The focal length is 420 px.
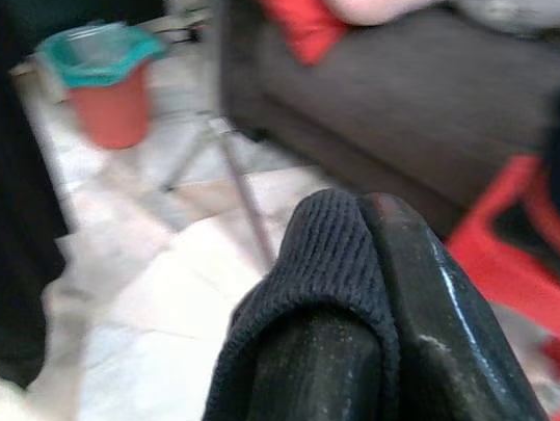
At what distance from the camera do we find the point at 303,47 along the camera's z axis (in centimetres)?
89.7

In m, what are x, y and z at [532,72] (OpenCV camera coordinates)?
(0.500, -0.273, 0.830)

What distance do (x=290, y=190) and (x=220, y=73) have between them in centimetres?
49.1

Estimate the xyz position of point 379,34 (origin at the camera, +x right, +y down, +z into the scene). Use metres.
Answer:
(0.208, -0.364, 0.880)

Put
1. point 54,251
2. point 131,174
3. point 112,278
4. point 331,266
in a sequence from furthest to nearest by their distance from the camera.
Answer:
1. point 131,174
2. point 112,278
3. point 54,251
4. point 331,266

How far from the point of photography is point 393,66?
2.814 ft

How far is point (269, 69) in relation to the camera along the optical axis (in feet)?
3.322

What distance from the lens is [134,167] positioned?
46.02 inches

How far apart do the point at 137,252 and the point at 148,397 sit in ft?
1.096

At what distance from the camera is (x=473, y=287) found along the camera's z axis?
0.215 feet

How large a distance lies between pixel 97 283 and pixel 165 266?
144 mm

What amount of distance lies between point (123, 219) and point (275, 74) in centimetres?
50.5

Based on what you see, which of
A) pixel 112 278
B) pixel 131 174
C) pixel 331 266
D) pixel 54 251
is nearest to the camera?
pixel 331 266

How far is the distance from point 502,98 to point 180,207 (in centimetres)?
75.9

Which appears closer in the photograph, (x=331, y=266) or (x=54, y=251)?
(x=331, y=266)

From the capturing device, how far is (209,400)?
6.5 cm

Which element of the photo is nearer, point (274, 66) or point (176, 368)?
point (176, 368)

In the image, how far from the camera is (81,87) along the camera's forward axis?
41.29 inches

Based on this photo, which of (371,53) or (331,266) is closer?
(331,266)

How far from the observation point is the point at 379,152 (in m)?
0.925

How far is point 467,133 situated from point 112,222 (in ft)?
2.656

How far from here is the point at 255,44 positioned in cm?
102.8

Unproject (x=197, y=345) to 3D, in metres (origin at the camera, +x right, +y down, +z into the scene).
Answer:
(-0.160, 0.265, 0.819)
